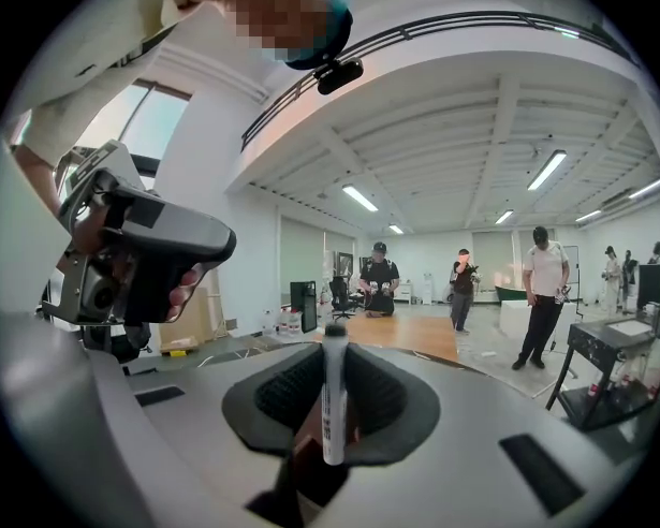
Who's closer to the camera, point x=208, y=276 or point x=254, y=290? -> point x=208, y=276
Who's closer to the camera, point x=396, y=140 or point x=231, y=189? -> point x=396, y=140
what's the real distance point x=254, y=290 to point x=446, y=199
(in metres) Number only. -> 4.81
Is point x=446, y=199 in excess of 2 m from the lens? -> Yes
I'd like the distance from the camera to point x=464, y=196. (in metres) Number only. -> 2.98
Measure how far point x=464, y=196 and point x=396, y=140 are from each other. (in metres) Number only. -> 2.62
